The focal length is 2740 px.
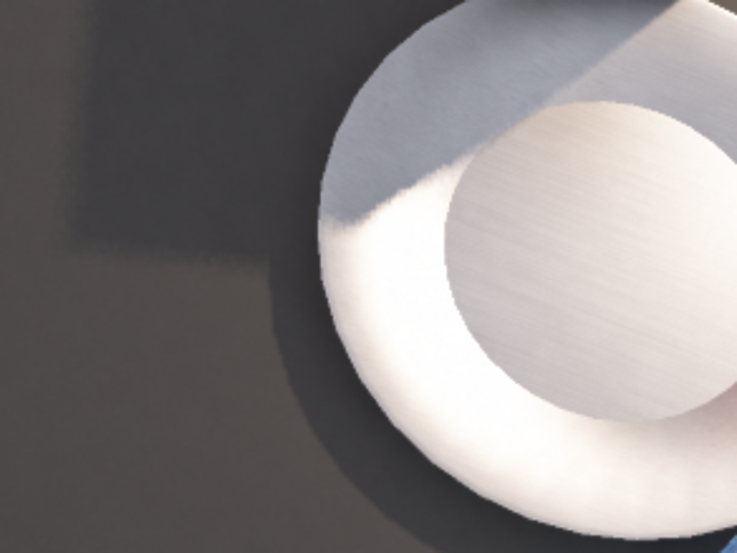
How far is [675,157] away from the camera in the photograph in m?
1.124

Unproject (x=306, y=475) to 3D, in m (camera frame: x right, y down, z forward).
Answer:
(-0.023, 0.076, 1.051)

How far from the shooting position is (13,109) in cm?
109.1

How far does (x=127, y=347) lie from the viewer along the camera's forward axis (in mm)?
1060

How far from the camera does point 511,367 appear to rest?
1.077m

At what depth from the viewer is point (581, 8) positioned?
3.714 feet

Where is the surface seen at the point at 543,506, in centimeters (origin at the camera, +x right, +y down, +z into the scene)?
(6.7, 8.7, 104.4)

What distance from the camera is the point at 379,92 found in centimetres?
110.1

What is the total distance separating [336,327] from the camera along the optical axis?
3.474ft

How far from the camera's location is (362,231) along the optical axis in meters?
1.079

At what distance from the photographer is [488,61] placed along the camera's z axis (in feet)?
3.670
